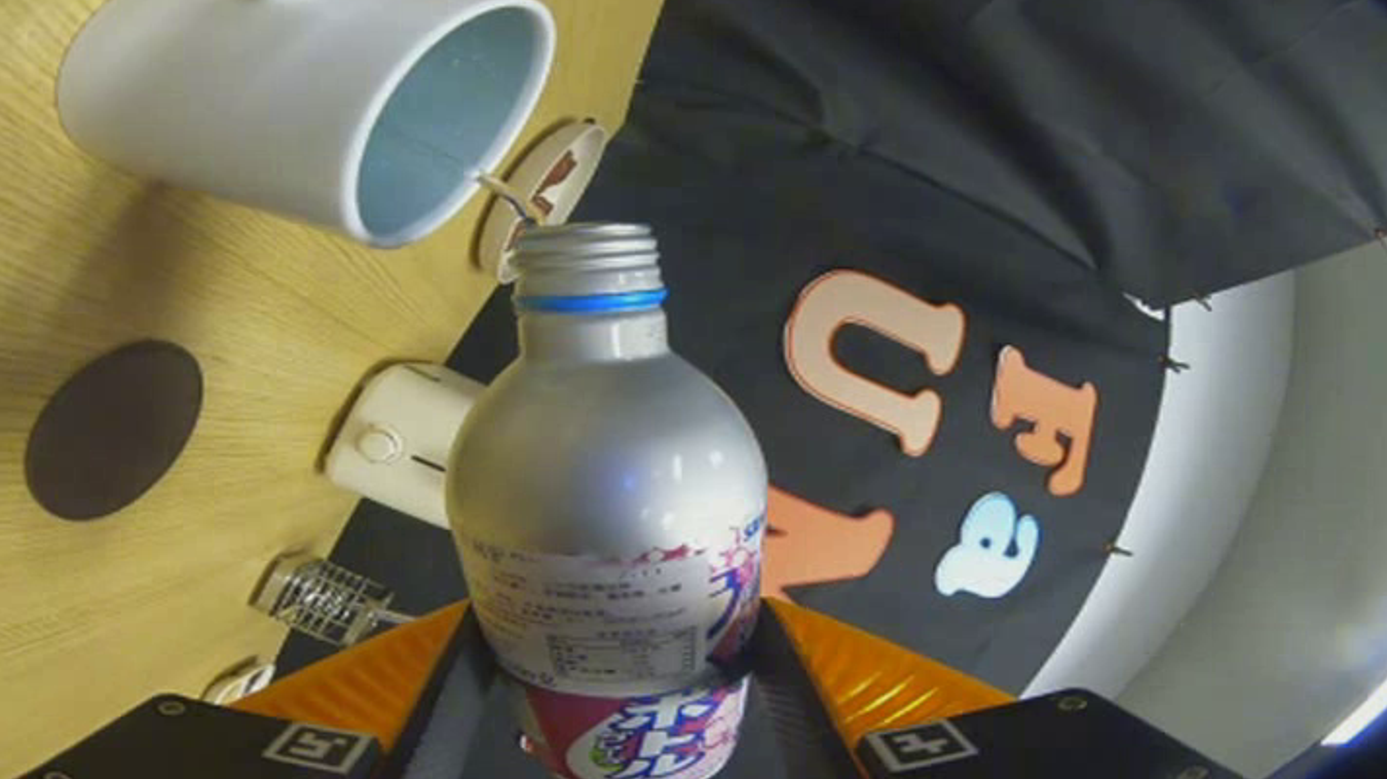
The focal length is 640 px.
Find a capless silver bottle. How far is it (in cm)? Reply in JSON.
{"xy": [608, 495], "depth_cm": 9.9}
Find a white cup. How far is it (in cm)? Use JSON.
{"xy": [297, 96], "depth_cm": 8.6}
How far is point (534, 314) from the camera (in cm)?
10.8
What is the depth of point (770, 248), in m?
0.881
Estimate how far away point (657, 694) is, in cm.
11.2
